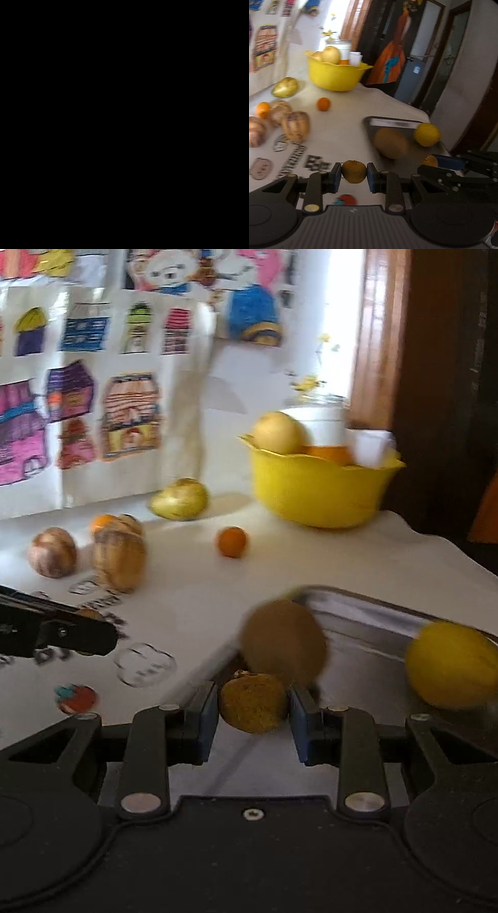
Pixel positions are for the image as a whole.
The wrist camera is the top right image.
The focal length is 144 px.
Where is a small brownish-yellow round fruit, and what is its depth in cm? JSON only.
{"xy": [354, 168], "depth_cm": 14.3}
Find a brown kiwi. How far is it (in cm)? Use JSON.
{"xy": [391, 142], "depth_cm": 23.9}
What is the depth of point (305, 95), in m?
0.368
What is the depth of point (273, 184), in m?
0.078
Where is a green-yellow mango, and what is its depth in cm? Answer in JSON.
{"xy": [286, 87], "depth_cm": 30.7}
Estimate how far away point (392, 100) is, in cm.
52.0
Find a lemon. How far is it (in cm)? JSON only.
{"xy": [427, 134], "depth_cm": 28.4}
